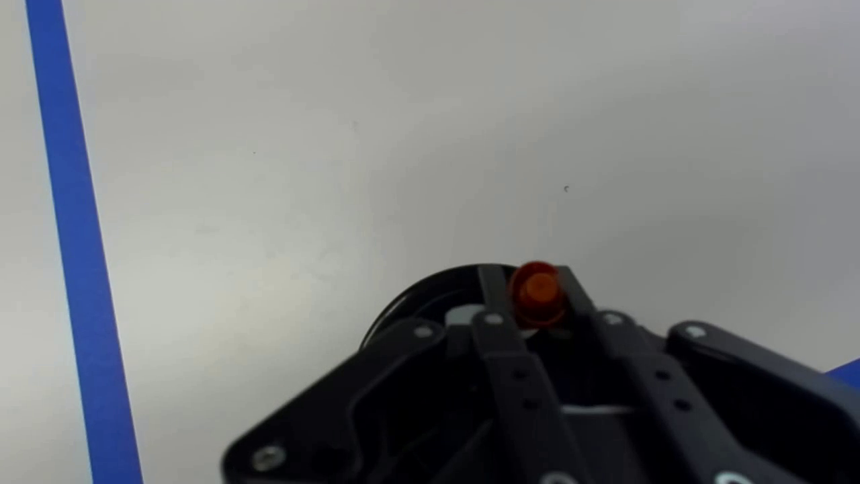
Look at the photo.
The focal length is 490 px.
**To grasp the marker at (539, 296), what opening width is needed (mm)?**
~15 mm

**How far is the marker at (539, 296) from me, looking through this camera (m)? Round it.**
~0.14 m

